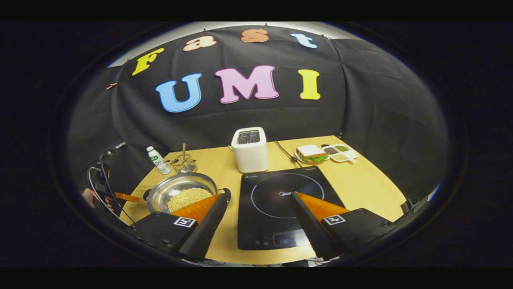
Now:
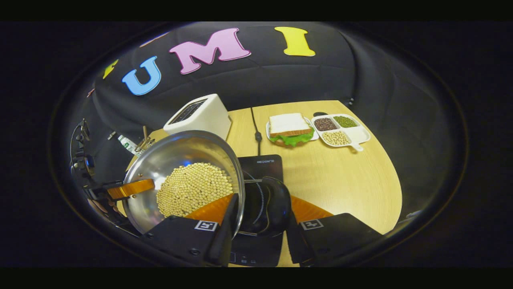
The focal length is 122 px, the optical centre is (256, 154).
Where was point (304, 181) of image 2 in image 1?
[331, 178]
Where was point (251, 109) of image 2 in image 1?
[276, 142]
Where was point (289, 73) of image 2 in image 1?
[299, 115]
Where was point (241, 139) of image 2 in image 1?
[280, 161]
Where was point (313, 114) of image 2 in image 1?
[321, 146]
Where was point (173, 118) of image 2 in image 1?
[236, 140]
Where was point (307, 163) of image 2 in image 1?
[329, 170]
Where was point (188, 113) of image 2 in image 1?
[248, 138]
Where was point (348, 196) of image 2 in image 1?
[354, 182]
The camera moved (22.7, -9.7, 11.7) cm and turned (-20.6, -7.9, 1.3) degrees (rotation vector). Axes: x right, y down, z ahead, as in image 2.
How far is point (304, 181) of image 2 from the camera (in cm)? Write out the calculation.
In image 1: (331, 178)
Lens distortion: too large to triangulate
Depth ~ 22.4 cm
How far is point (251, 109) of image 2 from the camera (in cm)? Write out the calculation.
In image 1: (276, 142)
Lens distortion: too large to triangulate
Depth ~ 47.0 cm
